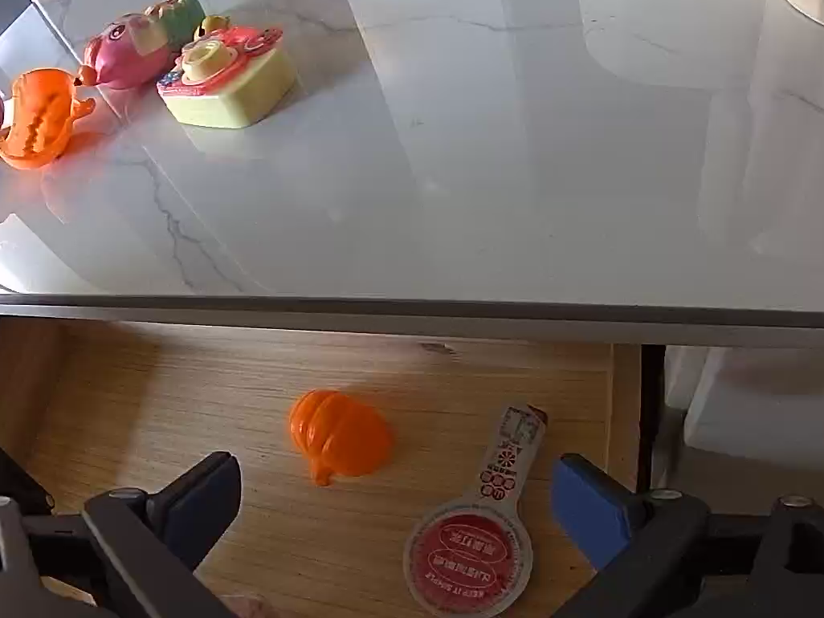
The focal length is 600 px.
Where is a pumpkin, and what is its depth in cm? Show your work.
Location: (341, 433)
Edge pixels: (319, 390), (362, 476)
Span in the image = sqrt((362 - 319)^2 + (476 - 390)^2) = 96 px
Real span ≈ 5.0 cm
Distance from the camera = focal length * real span / span in the image = 600 * 5.0 / 96 = 31.2 cm
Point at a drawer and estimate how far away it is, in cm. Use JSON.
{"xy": [161, 388], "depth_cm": 35.1}
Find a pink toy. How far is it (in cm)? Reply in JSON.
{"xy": [137, 40], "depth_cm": 23.2}
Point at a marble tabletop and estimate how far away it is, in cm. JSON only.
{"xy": [546, 140], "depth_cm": 18.8}
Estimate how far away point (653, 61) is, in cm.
20.6
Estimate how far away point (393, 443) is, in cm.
31.1
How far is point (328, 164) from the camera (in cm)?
19.1
